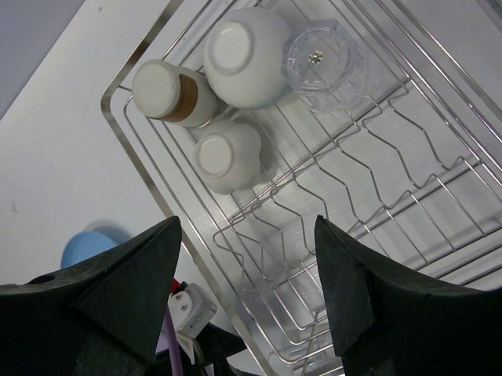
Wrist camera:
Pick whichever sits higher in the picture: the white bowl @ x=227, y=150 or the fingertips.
the white bowl @ x=227, y=150

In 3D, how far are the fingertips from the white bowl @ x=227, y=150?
22.7 cm

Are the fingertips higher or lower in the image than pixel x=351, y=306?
higher

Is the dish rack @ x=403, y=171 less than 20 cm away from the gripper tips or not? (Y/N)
N

